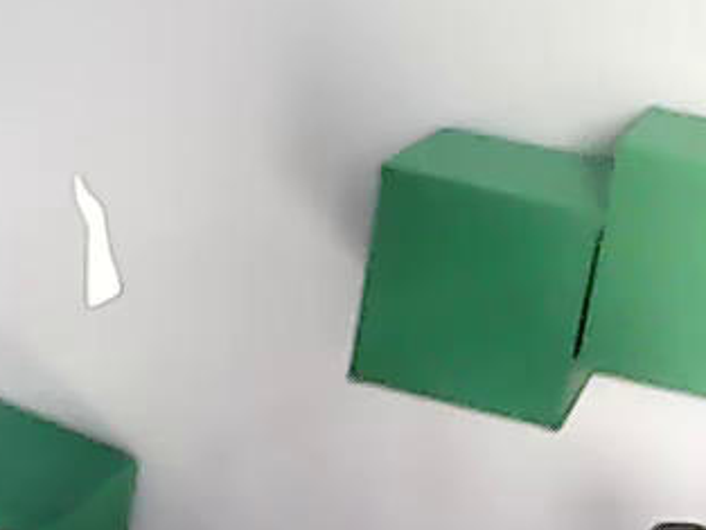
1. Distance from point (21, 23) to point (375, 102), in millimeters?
The distance from point (375, 102) to point (21, 23) is 45 millimeters.
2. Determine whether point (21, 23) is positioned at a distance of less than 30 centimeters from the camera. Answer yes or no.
yes
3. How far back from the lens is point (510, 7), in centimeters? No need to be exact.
Point (510, 7) is at a depth of 12 centimeters.
